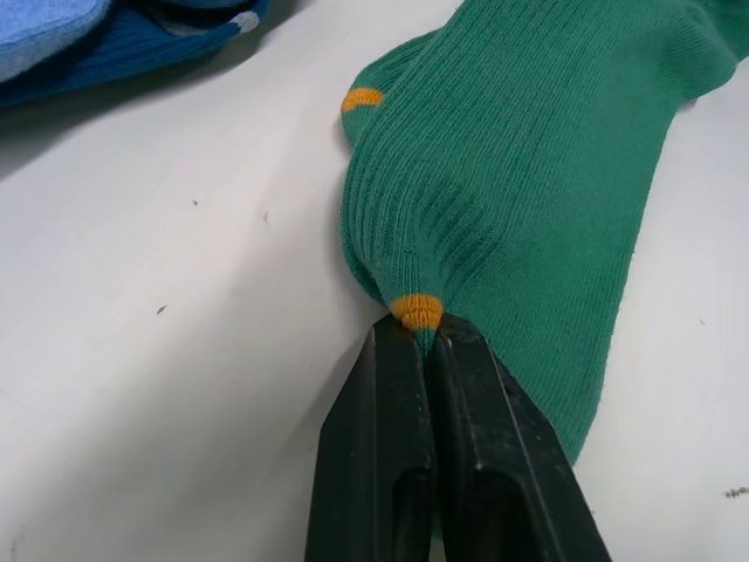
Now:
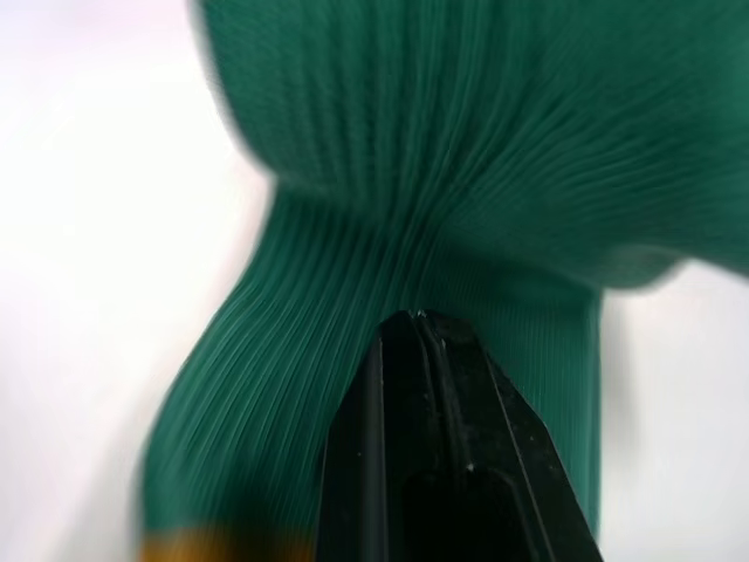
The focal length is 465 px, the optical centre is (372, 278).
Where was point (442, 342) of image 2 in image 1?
on the gripper
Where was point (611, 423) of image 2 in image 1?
[663, 161]
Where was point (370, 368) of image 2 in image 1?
on the gripper
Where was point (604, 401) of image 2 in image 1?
[663, 149]
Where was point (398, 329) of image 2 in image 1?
on the gripper
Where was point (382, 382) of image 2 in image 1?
on the gripper
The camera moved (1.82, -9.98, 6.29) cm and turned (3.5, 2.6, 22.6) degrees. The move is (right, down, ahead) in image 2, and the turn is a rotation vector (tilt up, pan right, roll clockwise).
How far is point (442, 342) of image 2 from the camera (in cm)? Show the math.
Match in image 1: it moves with the camera, so can't triangulate
Depth: about 7.3 cm
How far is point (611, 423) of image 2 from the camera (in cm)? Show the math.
Match in image 1: (663, 161)
Lens distortion: small
Corrected for the turn = (663, 161) rotated by (-3.5, -2.6, -22.6) degrees = (571, 99)
Disparity in y = 99 - 423 = -324 px
Pixels from centre = 99 - 278 = -179 px
Depth = (focal length * move down - pixels from centre * move ahead) / disparity = (465 * (-9.98) - (-179) * 6.29) / (-324) = (-4640.7 - (-1125.91)) / (-324) = -3514.79 / (-324) = 10.8 cm
